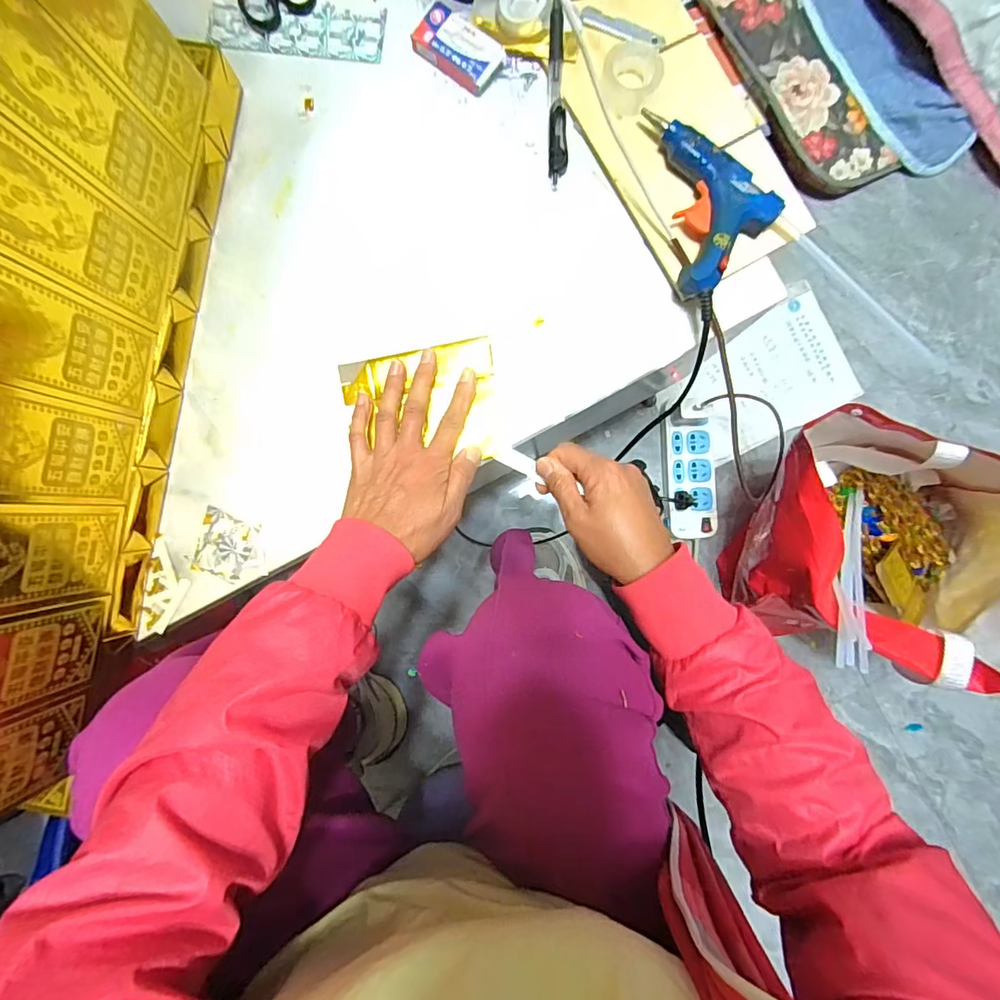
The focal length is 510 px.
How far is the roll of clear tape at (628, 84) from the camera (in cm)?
40.2
